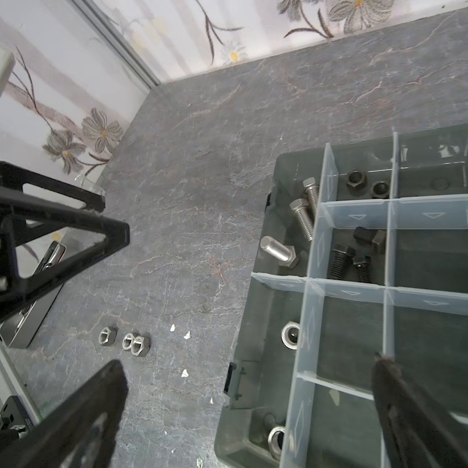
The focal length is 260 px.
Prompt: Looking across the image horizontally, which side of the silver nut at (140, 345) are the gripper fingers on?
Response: right

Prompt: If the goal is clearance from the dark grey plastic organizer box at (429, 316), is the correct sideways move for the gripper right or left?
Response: left

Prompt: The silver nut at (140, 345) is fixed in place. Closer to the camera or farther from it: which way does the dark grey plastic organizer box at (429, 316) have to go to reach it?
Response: farther

